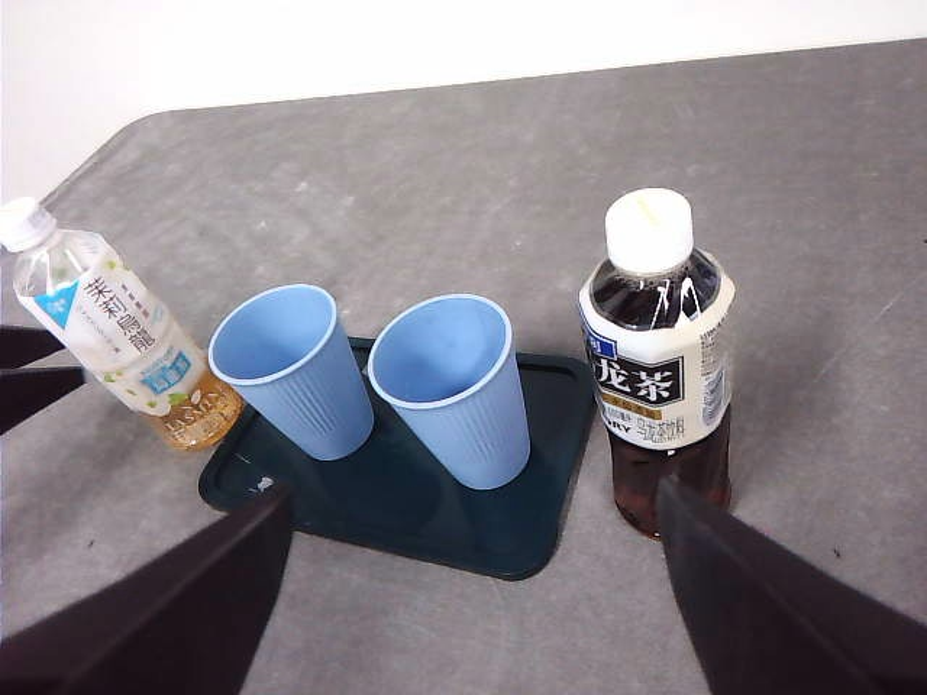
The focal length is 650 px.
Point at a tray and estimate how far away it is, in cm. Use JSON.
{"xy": [422, 508], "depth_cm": 41.1}
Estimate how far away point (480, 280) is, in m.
0.547
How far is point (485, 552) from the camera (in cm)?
38.1
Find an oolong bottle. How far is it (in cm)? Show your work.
Pixel: (661, 362)
Endpoints: (590, 362), (727, 362)
Span in pixels = 727 - 590 = 137 px
True span: about 5.4 cm
Distance from the camera = focal length * true span / span in pixels = 650 * 5.4 / 137 = 25.6 cm
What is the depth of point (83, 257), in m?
0.392
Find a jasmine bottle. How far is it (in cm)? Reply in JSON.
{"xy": [122, 356], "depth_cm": 42.4}
